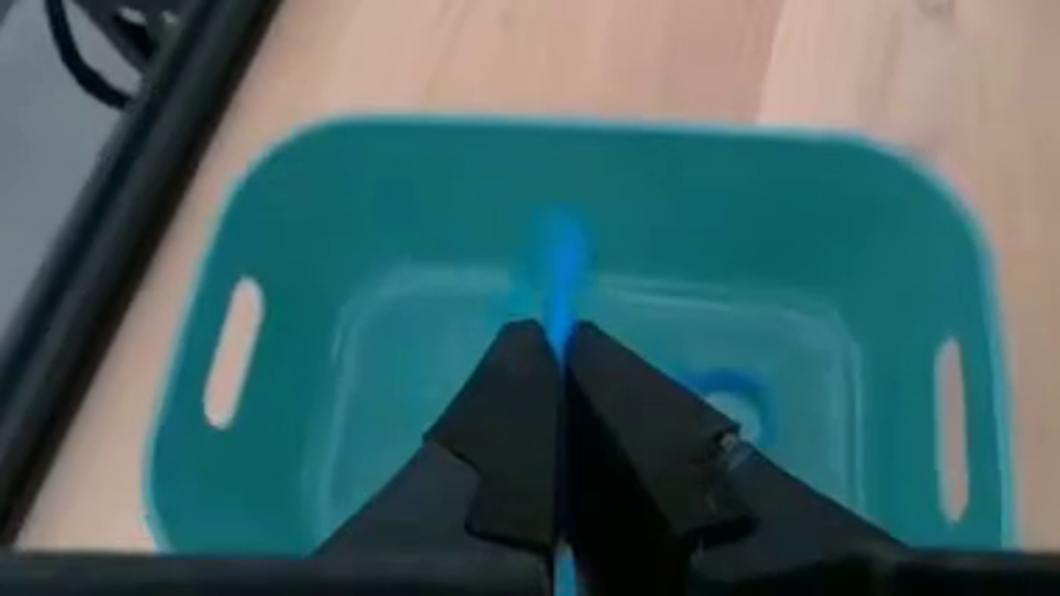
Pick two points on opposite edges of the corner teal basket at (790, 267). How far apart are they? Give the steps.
True span ≈ 15.6 cm
Edges: (181, 337), (998, 330)
Span in the image = √((998 - 181)² + (337 - 330)²) = 817 px
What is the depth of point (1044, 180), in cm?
22.8
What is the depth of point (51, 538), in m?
0.234
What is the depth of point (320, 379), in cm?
23.0
